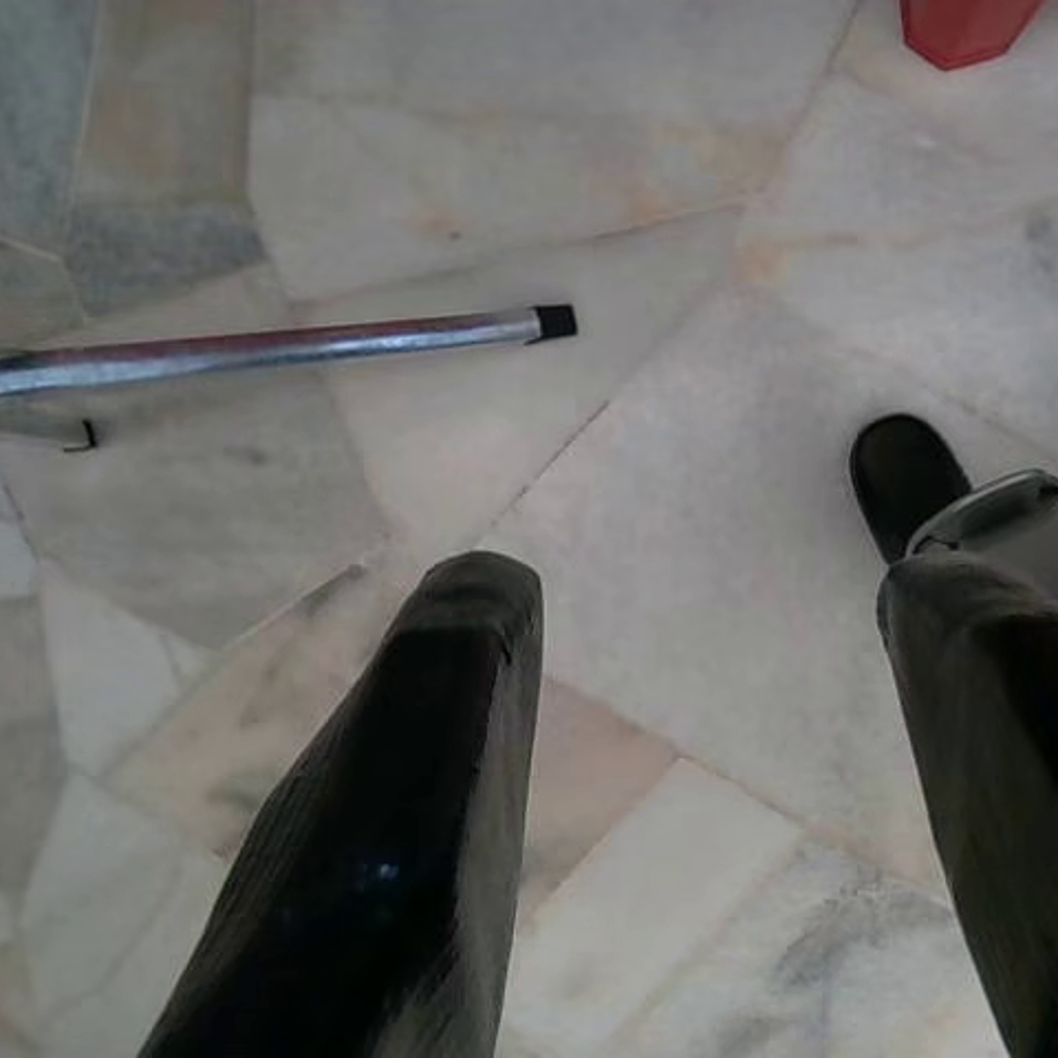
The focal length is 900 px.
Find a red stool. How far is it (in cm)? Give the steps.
Position in the image: (957, 34)
Edge pixels: (904, 35), (1017, 35)
Apparent span = 1017 − 904 = 113 px
Actual span ≈ 6.8 cm
Depth = focal length × actual span ÷ apparent span = 900 × 6.8 ÷ 113 = 54.2 cm
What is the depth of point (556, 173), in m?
0.619
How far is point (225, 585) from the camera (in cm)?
70.4
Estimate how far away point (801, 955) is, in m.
0.682
